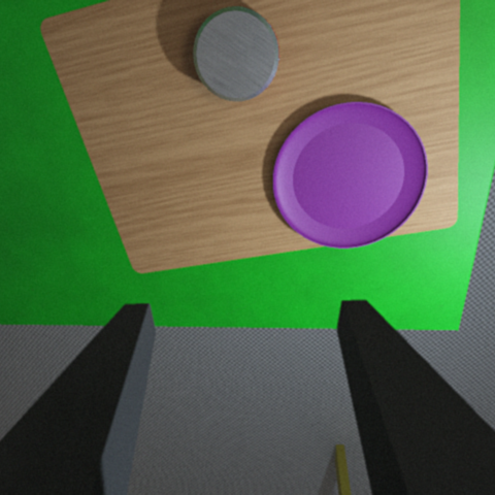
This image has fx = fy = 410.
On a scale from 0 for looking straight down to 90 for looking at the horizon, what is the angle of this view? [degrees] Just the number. 28
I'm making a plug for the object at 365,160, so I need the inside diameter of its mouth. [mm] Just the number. 169
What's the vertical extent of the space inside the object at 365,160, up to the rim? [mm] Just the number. 9
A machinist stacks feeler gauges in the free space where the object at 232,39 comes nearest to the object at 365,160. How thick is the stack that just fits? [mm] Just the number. 52
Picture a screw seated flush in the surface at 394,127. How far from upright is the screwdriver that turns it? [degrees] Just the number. 18
